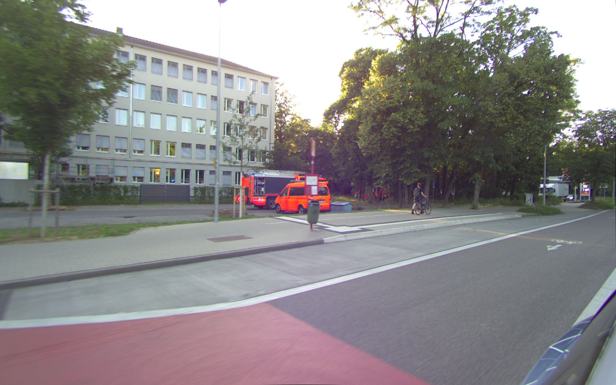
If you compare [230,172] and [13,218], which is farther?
[230,172]

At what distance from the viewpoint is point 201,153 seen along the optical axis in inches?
1639

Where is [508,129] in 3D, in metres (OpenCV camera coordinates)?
(16.20, -4.52, 25.23)

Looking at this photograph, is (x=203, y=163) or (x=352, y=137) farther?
(x=352, y=137)

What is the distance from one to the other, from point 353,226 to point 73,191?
2575 cm

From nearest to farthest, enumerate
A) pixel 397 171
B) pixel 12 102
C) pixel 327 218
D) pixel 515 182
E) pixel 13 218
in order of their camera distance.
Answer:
pixel 12 102 → pixel 327 218 → pixel 13 218 → pixel 397 171 → pixel 515 182

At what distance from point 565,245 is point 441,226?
17.8 feet

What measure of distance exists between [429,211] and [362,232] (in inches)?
397

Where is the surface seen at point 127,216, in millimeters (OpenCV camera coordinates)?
(-10265, 1532, 18588)

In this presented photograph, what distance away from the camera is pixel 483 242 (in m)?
9.68

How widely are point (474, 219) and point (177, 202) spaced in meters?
25.7

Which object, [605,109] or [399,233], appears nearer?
[399,233]

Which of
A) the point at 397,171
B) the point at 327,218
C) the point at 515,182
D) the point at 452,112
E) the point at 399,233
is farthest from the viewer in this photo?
the point at 515,182

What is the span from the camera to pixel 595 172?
36395 mm

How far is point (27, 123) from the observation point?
8.66m

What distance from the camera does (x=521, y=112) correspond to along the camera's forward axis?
2216 cm

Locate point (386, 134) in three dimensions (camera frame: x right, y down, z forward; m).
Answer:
(6.23, -3.93, 23.96)

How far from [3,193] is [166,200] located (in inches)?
459

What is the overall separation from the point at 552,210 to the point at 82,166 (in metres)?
49.2

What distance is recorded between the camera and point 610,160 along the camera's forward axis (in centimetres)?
3436

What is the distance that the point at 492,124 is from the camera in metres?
25.4

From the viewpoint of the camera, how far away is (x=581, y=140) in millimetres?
37149

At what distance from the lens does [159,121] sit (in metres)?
39.0
